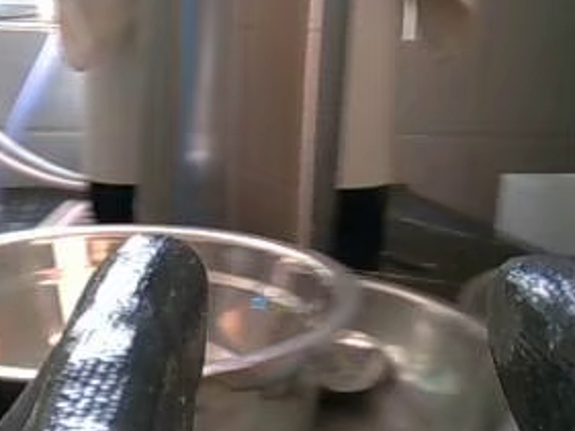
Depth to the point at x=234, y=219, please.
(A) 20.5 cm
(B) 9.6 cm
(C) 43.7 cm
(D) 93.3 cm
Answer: C
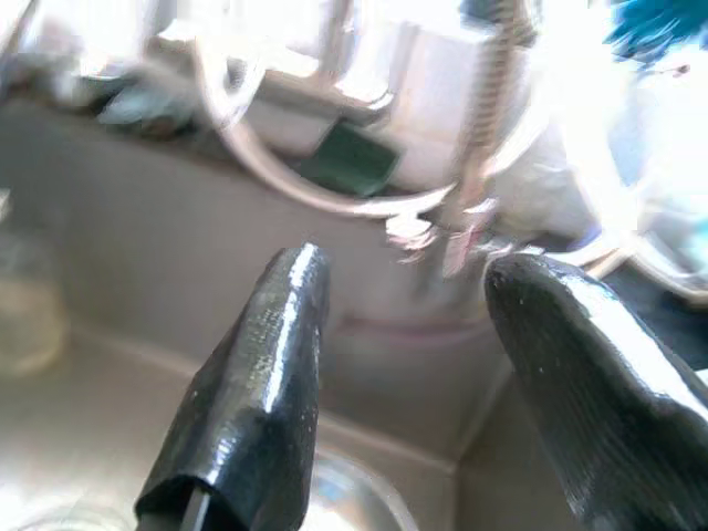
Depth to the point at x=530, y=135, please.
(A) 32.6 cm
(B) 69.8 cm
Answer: A
